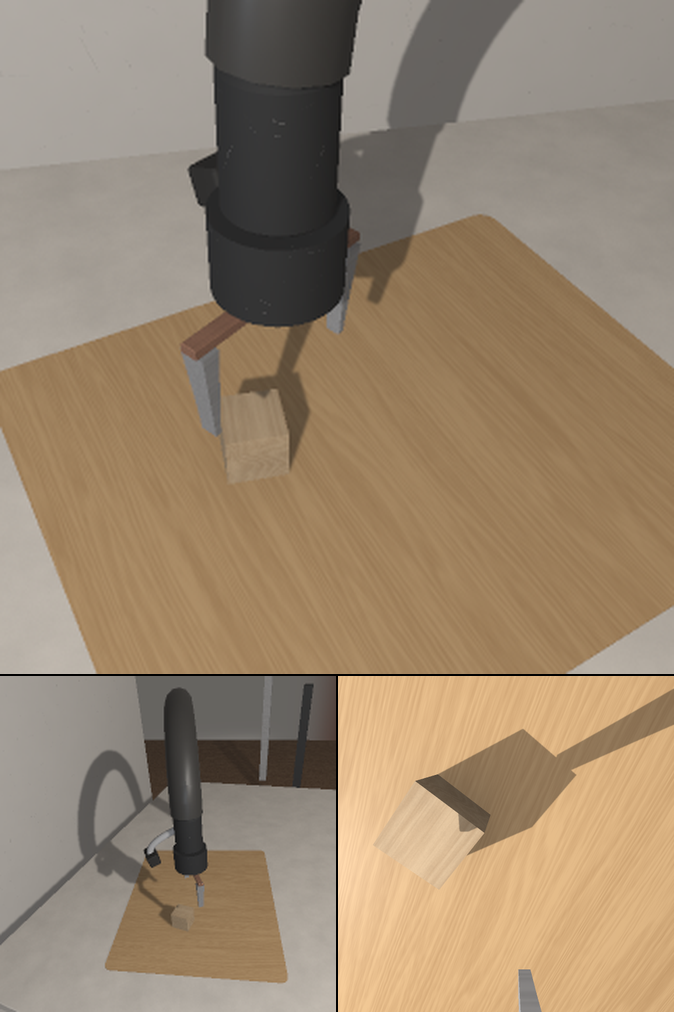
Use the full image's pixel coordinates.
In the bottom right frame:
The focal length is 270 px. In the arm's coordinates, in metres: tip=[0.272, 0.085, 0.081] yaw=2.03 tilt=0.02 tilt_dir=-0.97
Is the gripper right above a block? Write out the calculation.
Block: pixel (433, 829)
Going straight down, the gripper lands at: (438, 861)
Gap right in the picture ~ 0.011 m
Gap up in the picture ~ 0.030 m
Picture right, in the arm's axes = (cos(yaw), sin(yaw)) = (cos(2.03), sin(2.03)) = (-0.443, 0.896)
Picture up, in the arm's axes = (-sin(yaw), cos(yaw)) = (-0.896, -0.443)
Move = gap right * picture right + gap up * picture up = 0.011 * (-0.443, 0.896) + 0.030 * (-0.896, -0.443) = (-0.032, -0.003) m
Goal = tip + move = (0.272, 0.085) + (-0.032, -0.003) = (0.240, 0.082) m
Length of the move = sqrt((-0.032)**2 + (-0.003)**2) = 0.032 m
Lined up (within 0.02 m)? 0.032 >= 0.02, so no
